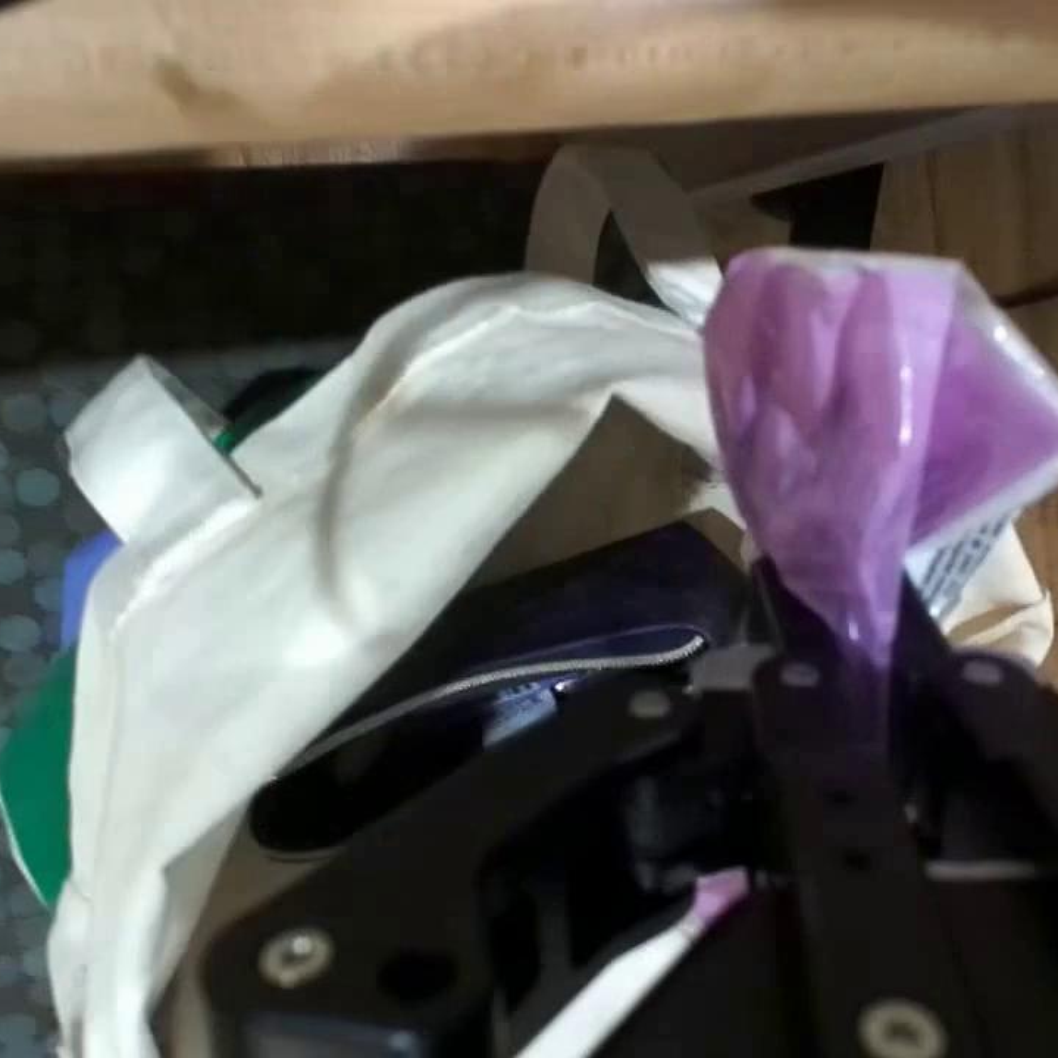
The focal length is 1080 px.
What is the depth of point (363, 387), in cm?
24.6
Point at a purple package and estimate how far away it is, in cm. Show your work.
Pixel: (900, 420)
Endpoints: (750, 530), (1044, 363)
Size in pixels = sqrt((1044 - 750)**2 + (530 - 363)**2) = 338 px
Physical size ~ 4.5 cm
Depth = focal length * physical size / size in pixels = 1080 * 4.5 / 338 = 14.4 cm
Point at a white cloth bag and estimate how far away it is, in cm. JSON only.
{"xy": [312, 538], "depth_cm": 22.9}
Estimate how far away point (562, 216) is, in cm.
40.5
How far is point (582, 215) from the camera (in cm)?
39.1
